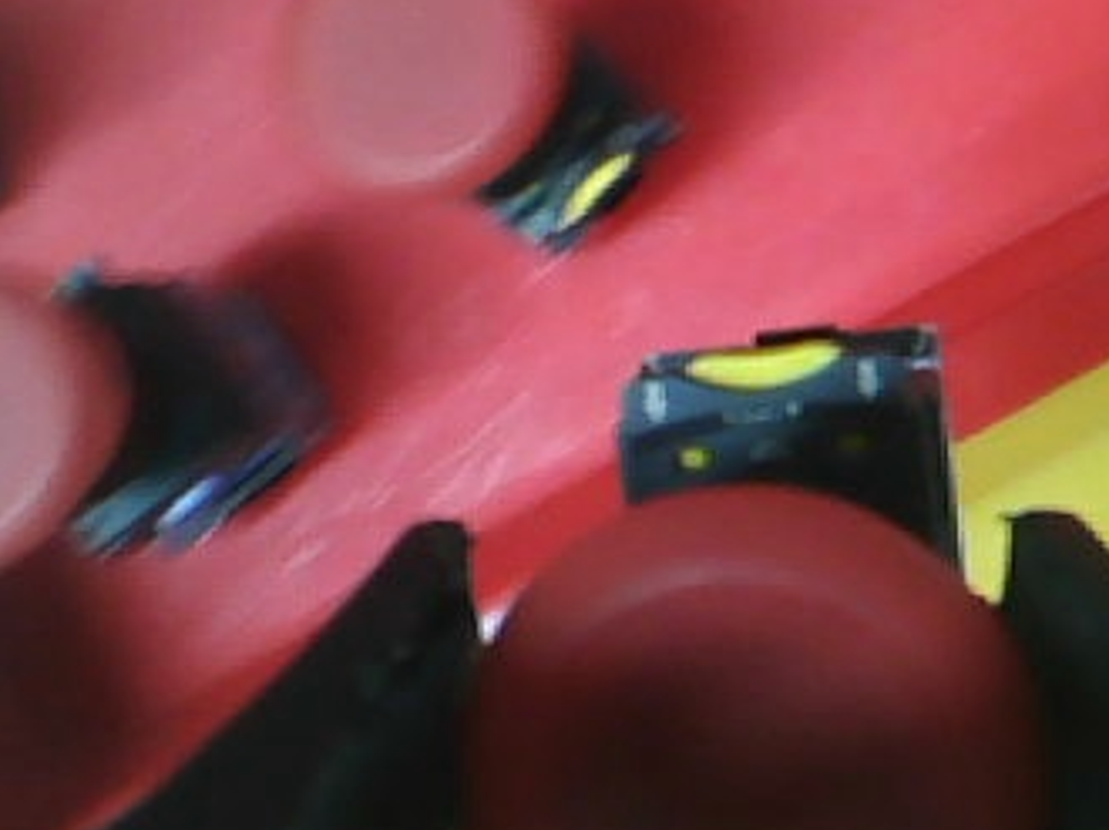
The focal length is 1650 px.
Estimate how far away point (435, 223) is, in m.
0.295
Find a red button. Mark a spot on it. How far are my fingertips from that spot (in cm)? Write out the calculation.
Where the fingertips would meet: at (780, 650), depth: about 11.7 cm
Red button: at (761, 804), depth: about 9.1 cm
Forward = object depth - fingertip depth = 9.1 - 11.7 = -2.6 cm
Right of the fingertips: about -0.2 cm
Down from the fingertips: about 0.1 cm
Total distance = sqrt(forward^2 + right^2 + down^2) = sqrt((-2.6)^2 + (-0.2)^2 + 0.1^2) = 2.6 cm
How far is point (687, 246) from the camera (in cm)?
28.8
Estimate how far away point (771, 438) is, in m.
0.107
